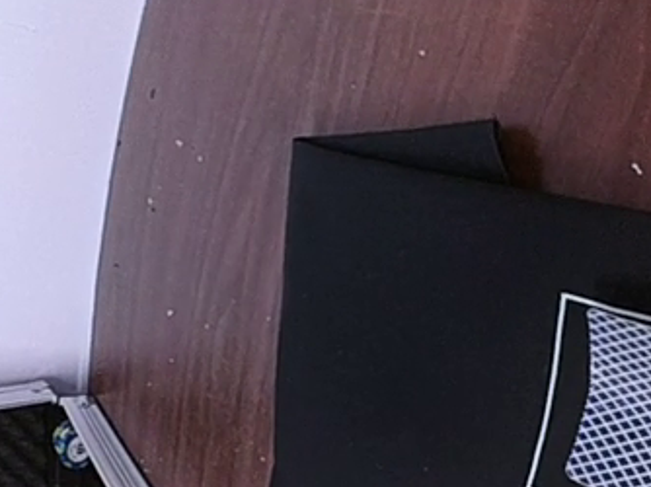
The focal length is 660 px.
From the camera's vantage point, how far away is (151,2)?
0.498 meters

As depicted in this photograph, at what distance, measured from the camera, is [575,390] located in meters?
0.188

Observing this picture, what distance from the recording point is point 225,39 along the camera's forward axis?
15.39 inches

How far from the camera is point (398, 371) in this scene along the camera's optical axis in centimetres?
24.9

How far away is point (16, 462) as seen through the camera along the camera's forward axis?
1.820ft

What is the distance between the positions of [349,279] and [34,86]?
358 mm

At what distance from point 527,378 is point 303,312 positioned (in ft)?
0.378

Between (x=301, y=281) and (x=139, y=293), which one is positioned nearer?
(x=301, y=281)

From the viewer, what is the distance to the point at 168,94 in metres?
0.452

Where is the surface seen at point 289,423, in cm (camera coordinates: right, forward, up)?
(-1.8, 30.7, -8.5)

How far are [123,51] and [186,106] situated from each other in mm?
134

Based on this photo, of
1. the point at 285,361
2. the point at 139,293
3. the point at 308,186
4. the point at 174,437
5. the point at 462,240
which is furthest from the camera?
the point at 139,293

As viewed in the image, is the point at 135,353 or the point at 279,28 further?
the point at 135,353

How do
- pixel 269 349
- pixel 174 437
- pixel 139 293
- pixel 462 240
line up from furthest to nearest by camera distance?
1. pixel 139 293
2. pixel 174 437
3. pixel 269 349
4. pixel 462 240

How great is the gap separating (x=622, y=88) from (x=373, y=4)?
13.2cm

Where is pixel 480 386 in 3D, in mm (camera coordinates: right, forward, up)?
(52, 218, -49)

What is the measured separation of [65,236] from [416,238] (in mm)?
407

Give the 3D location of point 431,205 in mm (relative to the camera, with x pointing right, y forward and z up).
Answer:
(37, 227, 13)

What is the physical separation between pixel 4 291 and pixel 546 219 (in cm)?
48.6

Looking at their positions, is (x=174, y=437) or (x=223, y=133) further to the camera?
(x=174, y=437)

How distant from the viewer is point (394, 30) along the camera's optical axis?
0.886 feet

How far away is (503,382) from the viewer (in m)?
0.210

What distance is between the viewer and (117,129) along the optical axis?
0.536 metres
